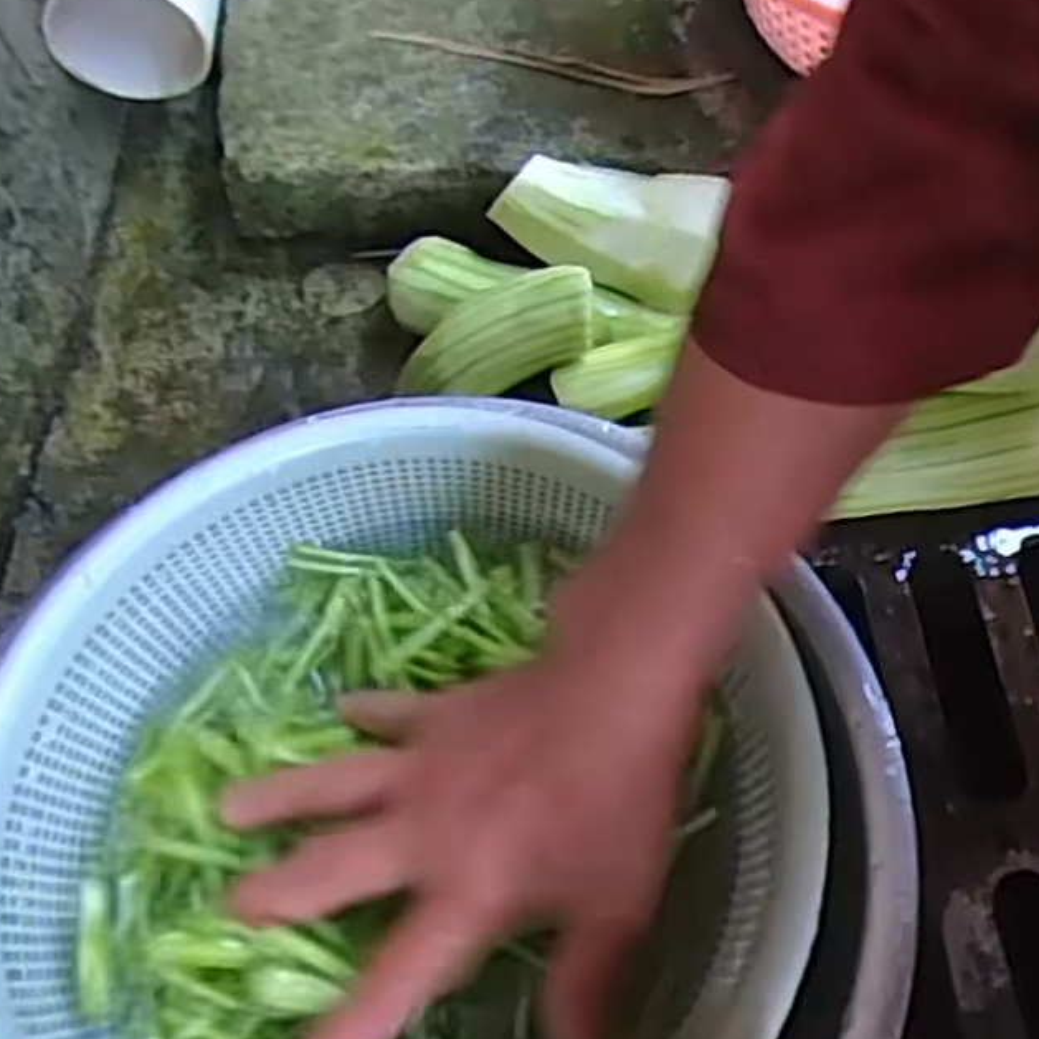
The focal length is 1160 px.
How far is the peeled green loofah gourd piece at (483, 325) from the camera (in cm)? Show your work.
Opposite edges: (397, 386), (593, 297)
True span ≈ 9.6 cm
Span in pixels = √((593 - 397)² + (386 - 297)²) = 215 px
Depth = focal length · true span / span in pixels = 1160 · 9.6 / 215 = 51.8 cm
